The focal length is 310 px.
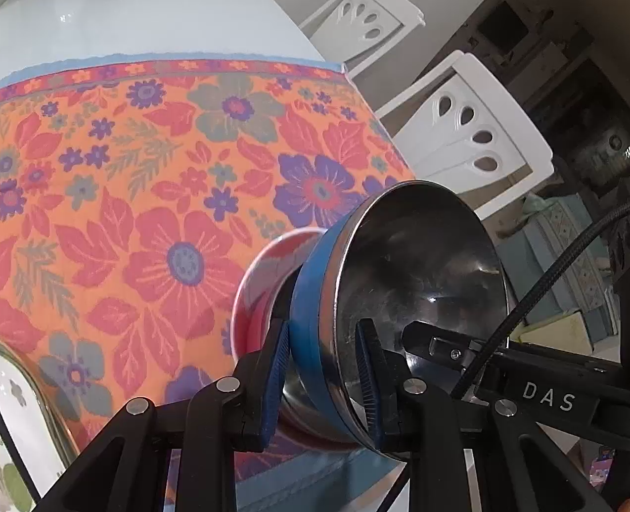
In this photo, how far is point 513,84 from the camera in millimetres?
3691

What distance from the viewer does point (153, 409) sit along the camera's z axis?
0.066m

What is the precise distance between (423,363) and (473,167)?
1.824 ft

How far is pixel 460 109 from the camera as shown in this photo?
0.577 meters

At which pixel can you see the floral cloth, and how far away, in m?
(127, 196), 0.224 m

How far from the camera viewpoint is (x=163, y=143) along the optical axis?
26.2cm

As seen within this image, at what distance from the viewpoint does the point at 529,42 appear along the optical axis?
2962 millimetres

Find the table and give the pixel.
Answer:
(127, 13)

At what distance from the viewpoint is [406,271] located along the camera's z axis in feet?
0.577

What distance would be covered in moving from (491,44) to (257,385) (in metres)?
4.918

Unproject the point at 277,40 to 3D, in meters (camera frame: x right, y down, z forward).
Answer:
(-0.073, -0.407, 0.466)

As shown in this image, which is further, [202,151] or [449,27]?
[449,27]

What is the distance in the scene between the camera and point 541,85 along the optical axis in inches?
132.83

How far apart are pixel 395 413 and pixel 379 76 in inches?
64.25

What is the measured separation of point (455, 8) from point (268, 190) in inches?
60.39

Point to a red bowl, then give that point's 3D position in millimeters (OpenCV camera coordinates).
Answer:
[255, 285], at (-35, 17, 176)

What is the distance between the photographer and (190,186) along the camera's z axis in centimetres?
25.7

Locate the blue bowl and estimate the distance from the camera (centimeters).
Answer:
(312, 296), 11.1 centimeters

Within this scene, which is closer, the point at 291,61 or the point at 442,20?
the point at 291,61

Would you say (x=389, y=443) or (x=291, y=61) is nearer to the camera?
(x=389, y=443)

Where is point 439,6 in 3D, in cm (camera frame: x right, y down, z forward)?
(57.8, -117.1, 97.3)
